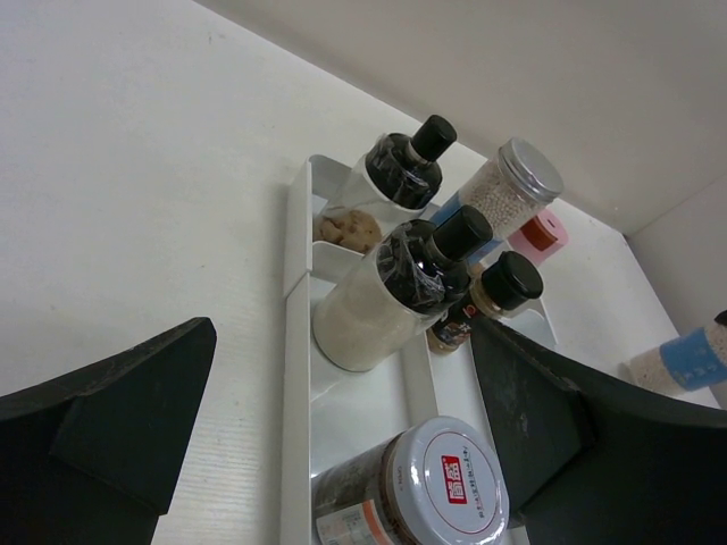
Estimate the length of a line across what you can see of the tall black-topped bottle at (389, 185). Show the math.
Real span ≈ 6.0 cm
Edges: (358, 162), (422, 209)
Span in the image = √((422 − 358)² + (209 − 162)²) = 79 px
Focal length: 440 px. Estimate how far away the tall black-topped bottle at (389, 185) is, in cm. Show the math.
Depth = focal length × real span / span in the image = 440 × 6.0 / 79 = 33.4 cm
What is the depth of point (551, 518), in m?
0.09
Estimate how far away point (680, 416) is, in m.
0.06
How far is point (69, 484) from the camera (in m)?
0.08
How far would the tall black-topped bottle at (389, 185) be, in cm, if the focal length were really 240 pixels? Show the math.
Depth = focal length × real span / span in the image = 240 × 6.0 / 79 = 18.2 cm
